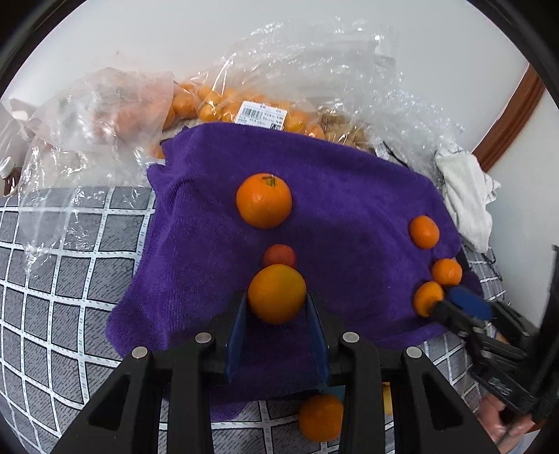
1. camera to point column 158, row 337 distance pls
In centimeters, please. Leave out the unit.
8.7
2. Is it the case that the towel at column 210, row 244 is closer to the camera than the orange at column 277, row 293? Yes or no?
no
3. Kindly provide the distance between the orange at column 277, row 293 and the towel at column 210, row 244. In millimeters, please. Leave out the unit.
55
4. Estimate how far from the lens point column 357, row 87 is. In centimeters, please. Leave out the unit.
25.1
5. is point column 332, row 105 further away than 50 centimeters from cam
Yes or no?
no
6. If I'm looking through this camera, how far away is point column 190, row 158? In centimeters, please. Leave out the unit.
14.8
